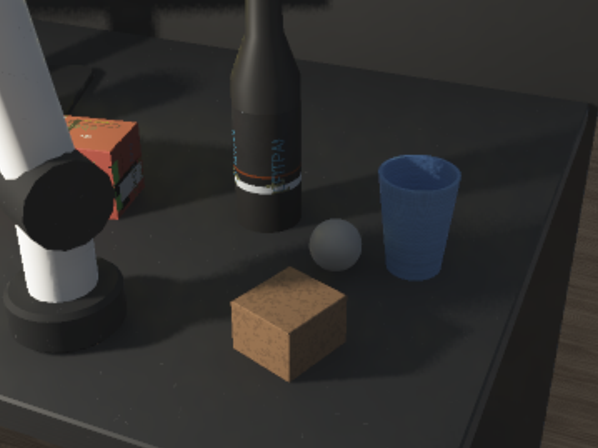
direct distance the box @ (289, 322)–the ball @ (335, 245): 11.9 cm
the ball @ (335, 245)-the box @ (289, 322) closer to camera: The box
point (80, 220) ↔ the bottle @ (265, 110) distance: 19.5 cm
range to the bottle @ (265, 110): 73.4 cm
point (240, 333) depth (from camera): 64.2 cm
point (80, 220) depth estimate: 61.2 cm
